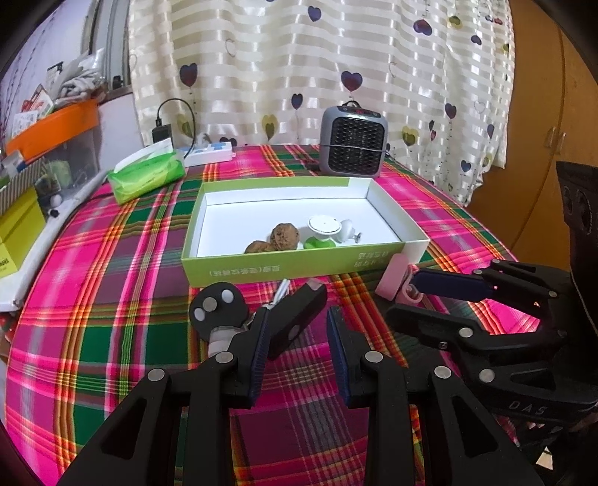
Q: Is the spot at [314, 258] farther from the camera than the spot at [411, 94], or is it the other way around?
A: The spot at [411, 94].
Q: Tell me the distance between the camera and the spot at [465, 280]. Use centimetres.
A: Approximately 12.1 cm.
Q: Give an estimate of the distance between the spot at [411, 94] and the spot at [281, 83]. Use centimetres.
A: Approximately 42.5 cm.
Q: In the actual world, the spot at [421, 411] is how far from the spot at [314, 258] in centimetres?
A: Approximately 14.6 cm.
